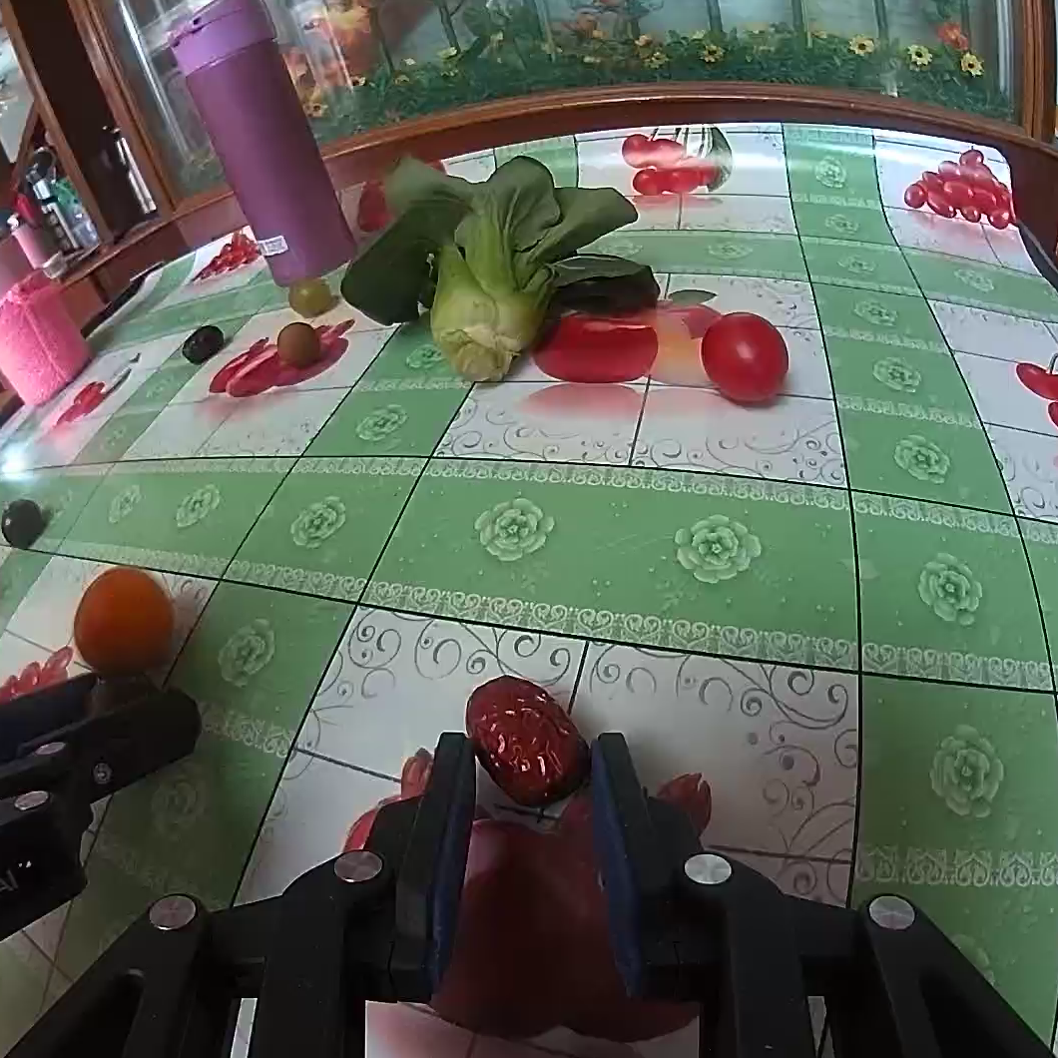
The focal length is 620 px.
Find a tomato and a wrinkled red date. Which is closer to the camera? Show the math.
Tomato: pixel (745, 355), depth ≈ 17.7 cm
Wrinkled red date: pixel (525, 740), depth ≈ 11.8 cm
Depths: 11.8 < 17.7
Answer: wrinkled red date
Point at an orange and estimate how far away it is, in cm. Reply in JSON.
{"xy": [122, 621], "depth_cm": 15.2}
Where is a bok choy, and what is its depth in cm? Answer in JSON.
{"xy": [488, 264], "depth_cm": 21.2}
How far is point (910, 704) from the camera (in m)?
0.120
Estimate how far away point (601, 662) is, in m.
0.146
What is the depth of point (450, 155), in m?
0.893
